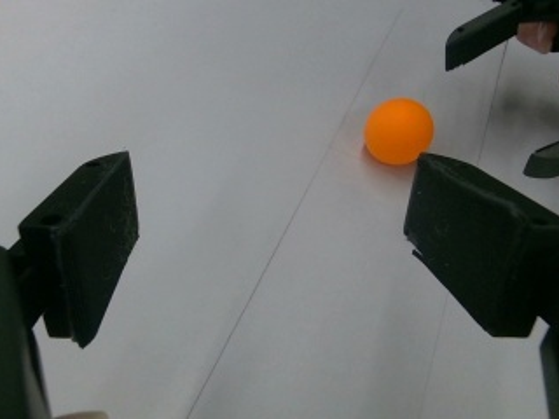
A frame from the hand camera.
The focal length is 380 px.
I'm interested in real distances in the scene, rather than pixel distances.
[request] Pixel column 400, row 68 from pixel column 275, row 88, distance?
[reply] 10.7 centimeters
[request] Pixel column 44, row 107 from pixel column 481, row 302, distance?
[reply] 26.5 centimeters
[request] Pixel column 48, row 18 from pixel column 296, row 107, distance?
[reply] 21.3 centimeters
